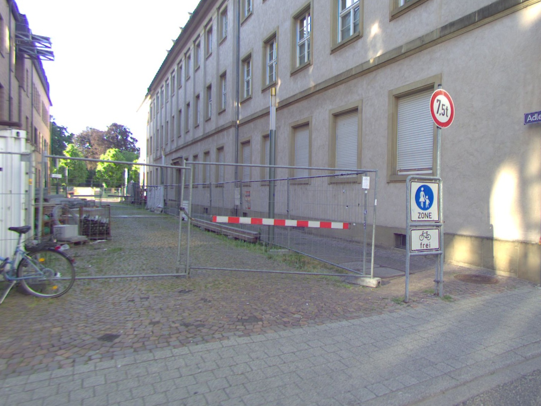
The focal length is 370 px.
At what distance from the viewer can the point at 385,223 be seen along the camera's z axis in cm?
988

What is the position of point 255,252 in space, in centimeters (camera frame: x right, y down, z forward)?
(-37, 120, 923)

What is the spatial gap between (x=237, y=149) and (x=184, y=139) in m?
11.5

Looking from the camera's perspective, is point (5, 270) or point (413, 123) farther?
point (413, 123)

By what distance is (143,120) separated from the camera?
173 ft

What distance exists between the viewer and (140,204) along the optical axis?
121 feet

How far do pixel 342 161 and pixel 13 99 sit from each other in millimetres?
24351

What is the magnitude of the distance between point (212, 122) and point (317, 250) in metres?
15.0

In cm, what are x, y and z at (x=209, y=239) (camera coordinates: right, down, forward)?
(-190, 110, 1165)

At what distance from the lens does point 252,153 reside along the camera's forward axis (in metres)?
18.2

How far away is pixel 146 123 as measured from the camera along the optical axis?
165 feet

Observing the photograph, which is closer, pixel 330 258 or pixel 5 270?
pixel 5 270

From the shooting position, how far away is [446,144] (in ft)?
26.6

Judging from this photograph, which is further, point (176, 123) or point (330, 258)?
point (176, 123)

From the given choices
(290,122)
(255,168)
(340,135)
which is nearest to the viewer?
(340,135)

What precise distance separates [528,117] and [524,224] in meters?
1.90

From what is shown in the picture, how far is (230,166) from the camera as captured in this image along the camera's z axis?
2008 cm

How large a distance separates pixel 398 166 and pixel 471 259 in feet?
10.1

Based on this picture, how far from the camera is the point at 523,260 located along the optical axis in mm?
6537

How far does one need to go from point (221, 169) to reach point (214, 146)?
1682 millimetres

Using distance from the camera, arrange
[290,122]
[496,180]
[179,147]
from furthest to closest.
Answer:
[179,147]
[290,122]
[496,180]

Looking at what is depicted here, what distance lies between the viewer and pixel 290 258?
28.2ft

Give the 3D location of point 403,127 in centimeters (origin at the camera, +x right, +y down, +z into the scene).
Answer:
(352, -193, 949)
